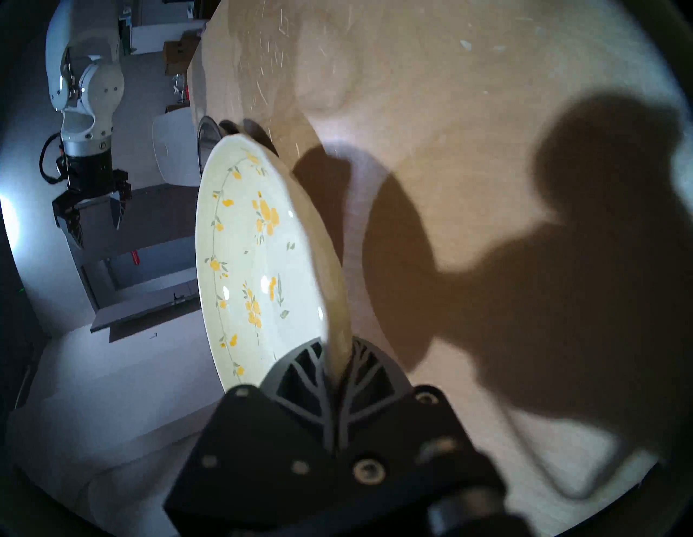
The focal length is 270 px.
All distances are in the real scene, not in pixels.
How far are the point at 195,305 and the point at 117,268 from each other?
2.792 m

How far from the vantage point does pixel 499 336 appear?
0.360 feet

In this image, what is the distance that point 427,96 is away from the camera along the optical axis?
0.105 meters

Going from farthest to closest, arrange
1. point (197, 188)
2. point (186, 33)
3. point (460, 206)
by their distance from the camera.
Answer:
point (197, 188), point (186, 33), point (460, 206)

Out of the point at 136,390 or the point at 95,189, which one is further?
the point at 136,390

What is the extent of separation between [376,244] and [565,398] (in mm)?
120

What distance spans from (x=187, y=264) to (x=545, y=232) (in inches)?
243.36

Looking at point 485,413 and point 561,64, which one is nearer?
point 561,64

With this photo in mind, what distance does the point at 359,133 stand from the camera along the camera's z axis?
0.144 m

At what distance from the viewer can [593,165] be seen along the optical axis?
6.5 centimetres

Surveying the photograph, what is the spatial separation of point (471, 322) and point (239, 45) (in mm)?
331

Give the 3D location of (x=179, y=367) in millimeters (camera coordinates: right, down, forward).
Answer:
(-1293, 807, 1961)

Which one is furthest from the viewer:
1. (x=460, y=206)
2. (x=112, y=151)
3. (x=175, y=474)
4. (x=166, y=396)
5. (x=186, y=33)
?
(x=112, y=151)

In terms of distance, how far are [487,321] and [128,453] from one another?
7.212 ft

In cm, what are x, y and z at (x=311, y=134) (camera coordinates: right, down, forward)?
(-2.1, -9.5, 18.3)

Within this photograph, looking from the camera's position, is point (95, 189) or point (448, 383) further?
point (95, 189)

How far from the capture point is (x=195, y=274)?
5277 mm

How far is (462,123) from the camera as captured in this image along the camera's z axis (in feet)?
0.318

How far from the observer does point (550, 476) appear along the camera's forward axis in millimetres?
98

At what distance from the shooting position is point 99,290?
4004 millimetres

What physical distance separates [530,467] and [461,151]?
0.513 ft

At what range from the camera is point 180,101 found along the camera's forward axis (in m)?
2.915

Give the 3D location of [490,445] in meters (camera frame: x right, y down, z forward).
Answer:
(0.082, 0.098, 0.127)
